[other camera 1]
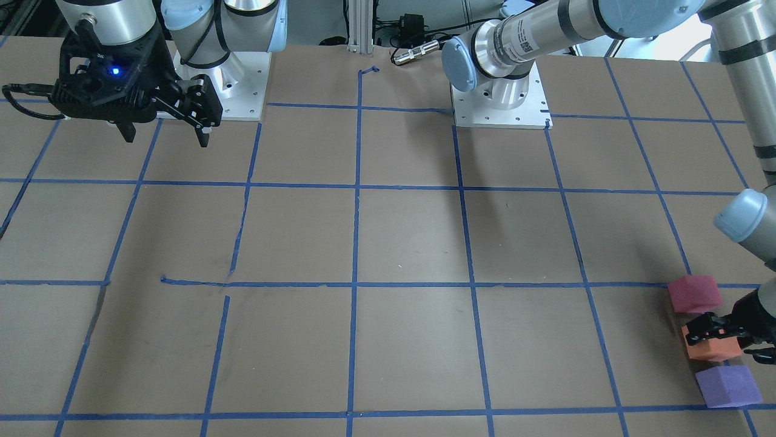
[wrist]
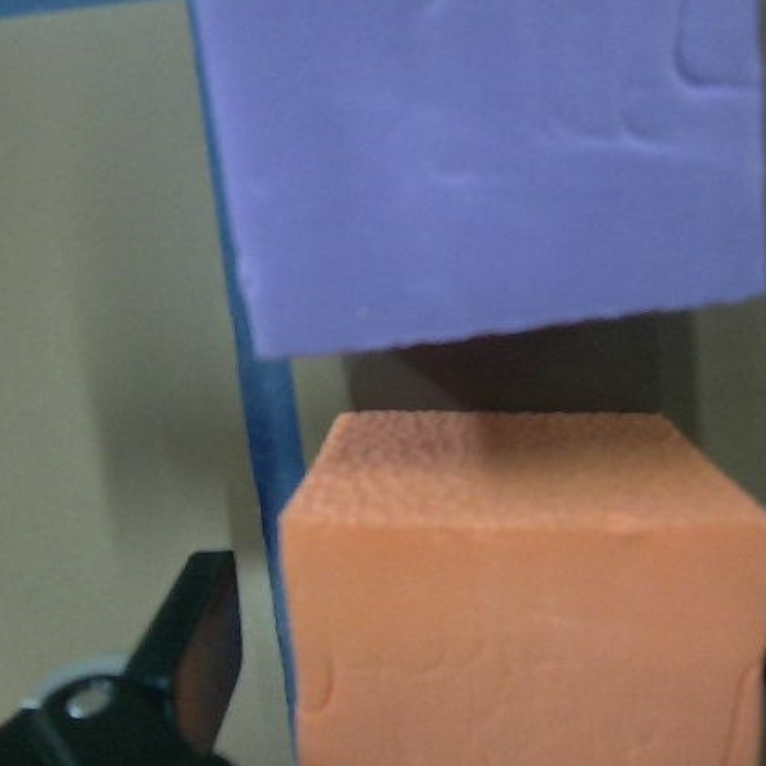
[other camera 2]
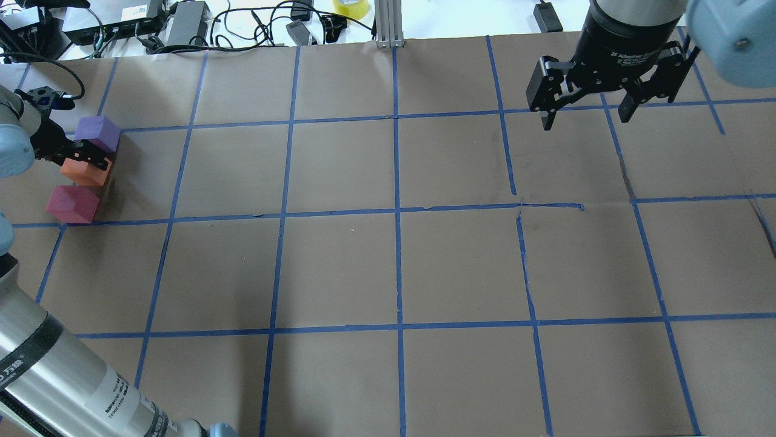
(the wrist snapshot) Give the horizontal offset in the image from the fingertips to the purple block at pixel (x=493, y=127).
Left 0.004 m.

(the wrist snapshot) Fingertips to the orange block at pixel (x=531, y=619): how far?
0.054 m.

